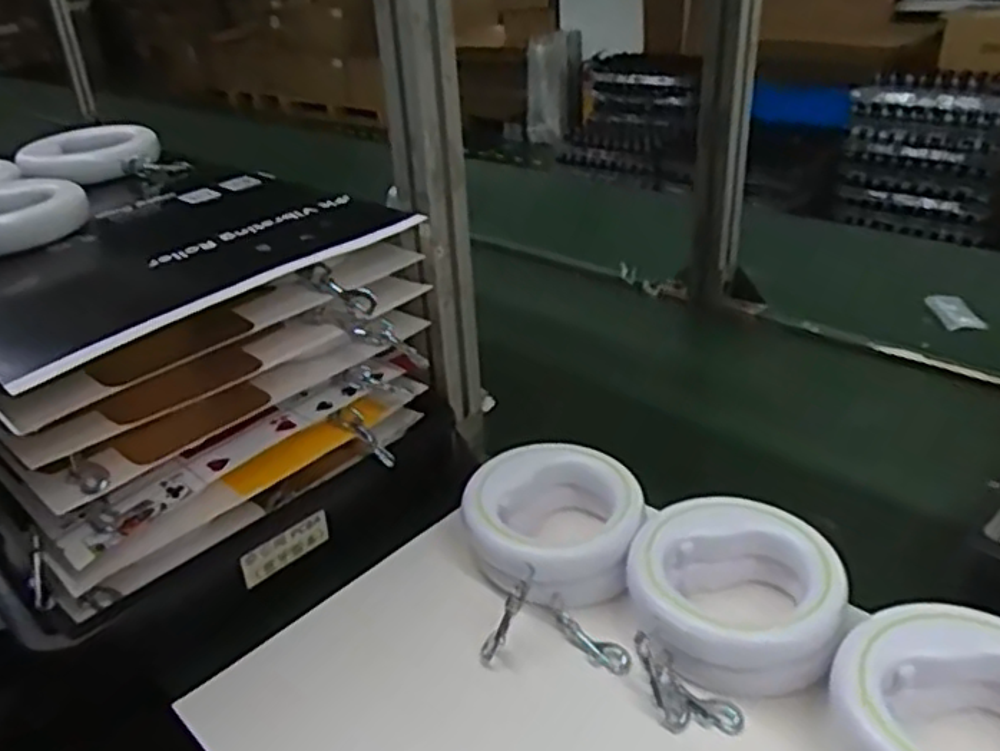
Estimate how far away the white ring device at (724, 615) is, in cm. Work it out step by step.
Edge pixels: (733, 496), (733, 735)
Physical size: about 15.5 cm
Size in pixels = 735 - 496 = 239 px
Focal length: about 810 px
Depth = focal length * physical size / size in pixels = 810 * 15.5 / 239 = 52.5 cm
